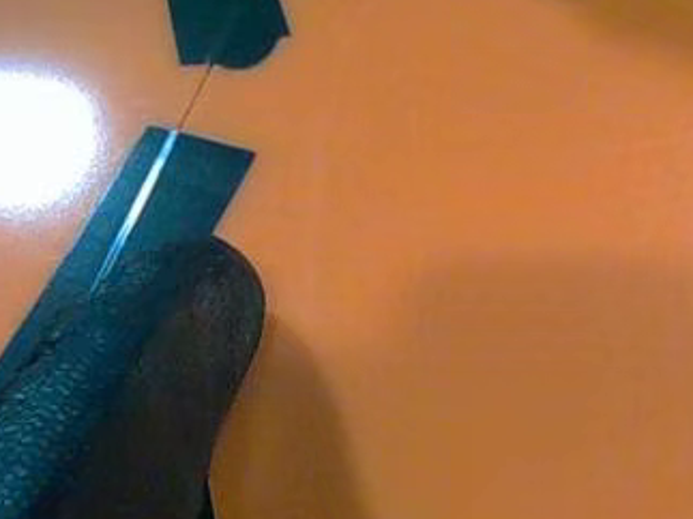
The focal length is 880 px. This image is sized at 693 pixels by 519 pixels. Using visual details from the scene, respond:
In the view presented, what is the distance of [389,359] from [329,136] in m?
0.036

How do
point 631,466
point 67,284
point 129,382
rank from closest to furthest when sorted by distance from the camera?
point 129,382, point 631,466, point 67,284

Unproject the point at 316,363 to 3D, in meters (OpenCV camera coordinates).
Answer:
(-0.004, 0.013, 0.113)

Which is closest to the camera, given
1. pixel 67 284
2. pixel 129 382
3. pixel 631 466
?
pixel 129 382

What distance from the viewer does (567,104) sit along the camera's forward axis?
0.406 ft

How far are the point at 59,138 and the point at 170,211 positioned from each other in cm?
2.3

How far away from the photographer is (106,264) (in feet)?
0.400

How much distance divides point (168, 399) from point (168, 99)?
0.067m

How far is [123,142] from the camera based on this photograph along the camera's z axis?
5.20 inches

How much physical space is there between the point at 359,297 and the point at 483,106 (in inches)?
1.36

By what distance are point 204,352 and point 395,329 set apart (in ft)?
0.096

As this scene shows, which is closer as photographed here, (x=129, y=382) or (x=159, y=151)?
(x=129, y=382)

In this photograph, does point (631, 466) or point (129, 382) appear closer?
point (129, 382)

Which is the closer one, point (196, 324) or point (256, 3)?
point (196, 324)

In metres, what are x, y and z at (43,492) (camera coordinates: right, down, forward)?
(-0.020, 0.016, 0.063)

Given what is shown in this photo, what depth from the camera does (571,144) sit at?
0.121 metres

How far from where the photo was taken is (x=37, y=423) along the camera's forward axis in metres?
0.066

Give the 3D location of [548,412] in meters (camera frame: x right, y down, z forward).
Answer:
(0.024, 0.019, 0.104)

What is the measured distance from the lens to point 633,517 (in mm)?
97

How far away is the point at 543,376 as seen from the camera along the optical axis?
107 millimetres

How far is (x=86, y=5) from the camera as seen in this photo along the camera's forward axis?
14.7cm

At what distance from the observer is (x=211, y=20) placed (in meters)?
0.141
